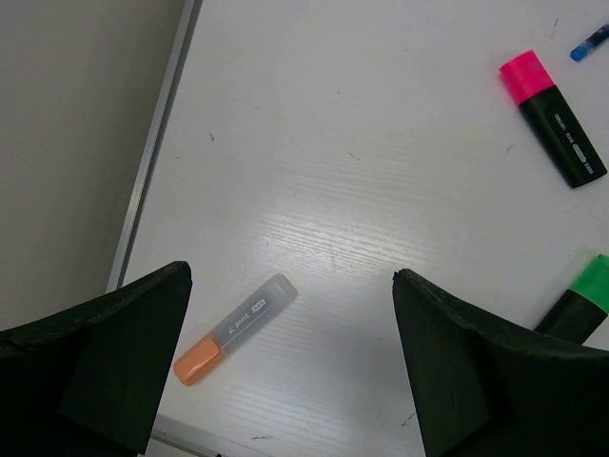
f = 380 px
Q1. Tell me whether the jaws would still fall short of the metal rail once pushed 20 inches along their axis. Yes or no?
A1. No.

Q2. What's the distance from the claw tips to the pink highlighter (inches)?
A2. 9.3 inches.

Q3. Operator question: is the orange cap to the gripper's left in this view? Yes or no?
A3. Yes.

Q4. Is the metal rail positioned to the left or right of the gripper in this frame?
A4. Left.

